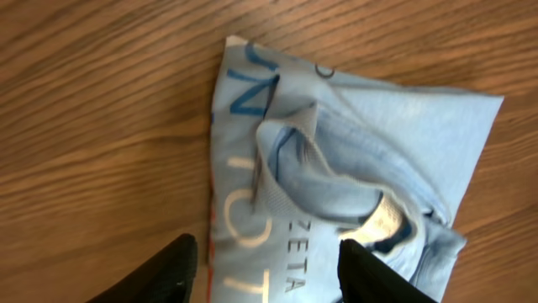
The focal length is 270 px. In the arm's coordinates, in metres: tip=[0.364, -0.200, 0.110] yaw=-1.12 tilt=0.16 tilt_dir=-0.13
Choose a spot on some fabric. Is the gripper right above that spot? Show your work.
Fabric: pixel (333, 140)
Going straight down, the gripper lands at: (257, 164)
Error right in the picture ~ 0.049 m
Error up in the picture ~ 0.014 m
Picture right, in the arm's axes = (cos(yaw), sin(yaw)) = (cos(-1.12), sin(-1.12)) = (0.436, -0.900)
Picture up, in the arm's axes = (-sin(yaw), cos(yaw)) = (0.900, 0.436)
Move = error right * picture right + error up * picture up = 0.049 * (0.436, -0.900) + 0.014 * (0.900, 0.436) = (0.034, -0.038) m
Target = tip + move = (0.364, -0.200) + (0.034, -0.038) = (0.398, -0.238) m
Length of the move = sqrt(0.034**2 + (-0.038)**2) = 0.051 m
Lined up (within 0.02 m)? 0.051 >= 0.02, so no
